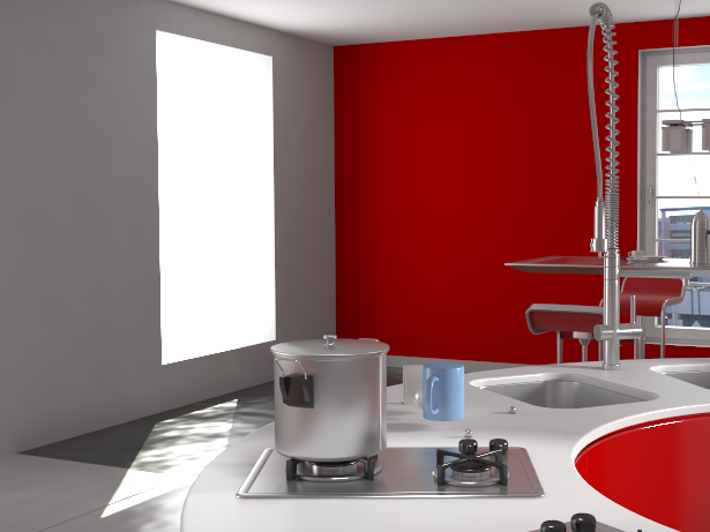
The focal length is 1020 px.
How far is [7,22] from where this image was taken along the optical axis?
5.43 metres

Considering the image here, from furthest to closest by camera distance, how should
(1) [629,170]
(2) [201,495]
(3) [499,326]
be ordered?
(3) [499,326]
(1) [629,170]
(2) [201,495]

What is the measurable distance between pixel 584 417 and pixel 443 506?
0.67m

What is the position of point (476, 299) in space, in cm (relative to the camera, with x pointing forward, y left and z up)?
(788, -94, -26)

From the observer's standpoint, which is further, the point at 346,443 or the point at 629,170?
the point at 629,170

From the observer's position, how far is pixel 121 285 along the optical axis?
246 inches

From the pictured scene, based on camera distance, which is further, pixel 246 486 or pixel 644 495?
pixel 644 495

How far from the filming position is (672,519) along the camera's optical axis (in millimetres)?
2132

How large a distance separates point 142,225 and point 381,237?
2.40m

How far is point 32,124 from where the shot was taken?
5598 millimetres

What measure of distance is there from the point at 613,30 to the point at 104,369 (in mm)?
4198

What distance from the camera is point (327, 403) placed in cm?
156

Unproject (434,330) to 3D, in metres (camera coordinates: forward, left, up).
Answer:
(8.07, -0.63, -0.51)

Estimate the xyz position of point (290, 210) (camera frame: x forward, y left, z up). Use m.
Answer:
(7.85, 0.49, 0.42)

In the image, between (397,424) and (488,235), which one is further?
(488,235)

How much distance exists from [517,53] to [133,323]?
11.4ft

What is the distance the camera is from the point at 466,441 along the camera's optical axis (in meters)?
1.73

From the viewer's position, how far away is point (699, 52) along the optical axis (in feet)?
23.3

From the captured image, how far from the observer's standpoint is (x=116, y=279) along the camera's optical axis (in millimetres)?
6192

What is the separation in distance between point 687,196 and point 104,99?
13.2 feet

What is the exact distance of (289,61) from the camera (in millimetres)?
7789

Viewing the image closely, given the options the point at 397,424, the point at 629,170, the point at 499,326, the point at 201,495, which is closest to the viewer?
the point at 201,495

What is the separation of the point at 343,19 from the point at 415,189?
156cm
